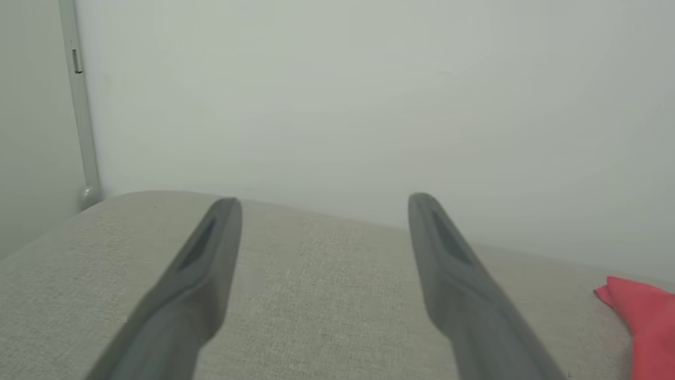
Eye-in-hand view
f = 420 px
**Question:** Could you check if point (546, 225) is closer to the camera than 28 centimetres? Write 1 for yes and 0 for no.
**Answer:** 0

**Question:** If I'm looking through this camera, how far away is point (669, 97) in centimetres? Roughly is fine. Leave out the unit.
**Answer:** 52

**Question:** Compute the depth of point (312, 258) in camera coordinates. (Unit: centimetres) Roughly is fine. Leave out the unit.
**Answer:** 40

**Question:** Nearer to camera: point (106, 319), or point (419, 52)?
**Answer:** point (106, 319)

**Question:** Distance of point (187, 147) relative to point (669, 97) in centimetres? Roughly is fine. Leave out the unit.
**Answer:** 69

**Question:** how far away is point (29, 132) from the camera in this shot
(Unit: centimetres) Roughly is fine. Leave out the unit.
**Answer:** 60

